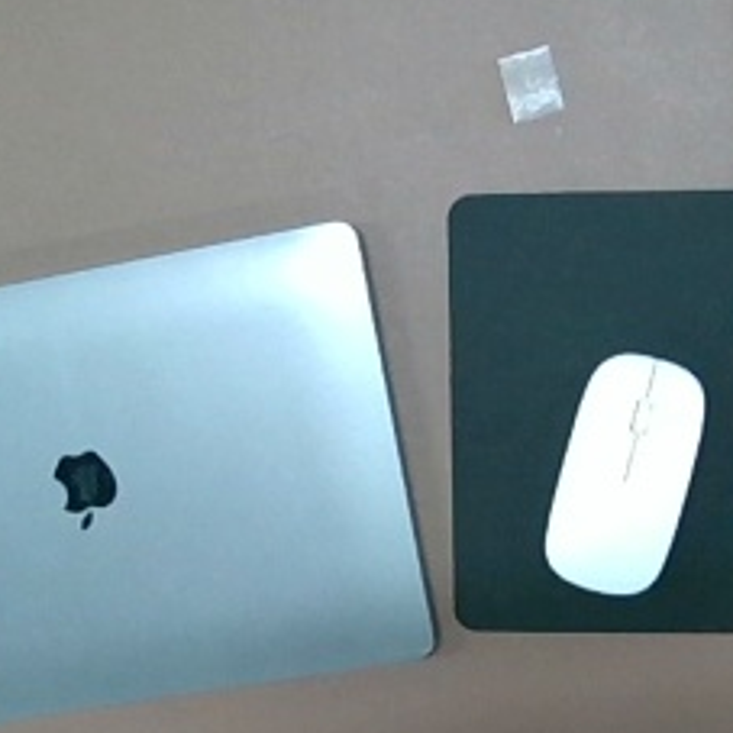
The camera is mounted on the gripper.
Operator: Width of the mouse at <624, 473> please.
Robot: For the mouse at <624, 473>, the width is 0.057 metres.
Operator: Please tell me the depth of the laptop at <117, 482> as seen from the camera.
Robot: The distance from the camera to the laptop at <117, 482> is 0.601 metres.
Operator: What distance separates the mouse at <624, 473> from the small pale scrap at <531, 75>?
Robot: The straight-line distance between the mouse at <624, 473> and the small pale scrap at <531, 75> is 0.186 metres.
